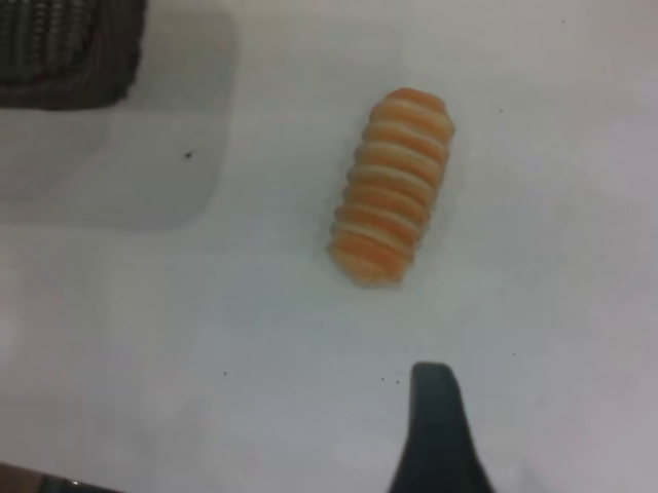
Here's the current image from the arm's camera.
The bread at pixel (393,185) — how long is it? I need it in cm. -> 14.5
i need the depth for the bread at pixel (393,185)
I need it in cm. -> 41.8
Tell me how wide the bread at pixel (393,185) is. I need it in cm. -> 6.2
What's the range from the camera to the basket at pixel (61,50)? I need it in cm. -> 46.9
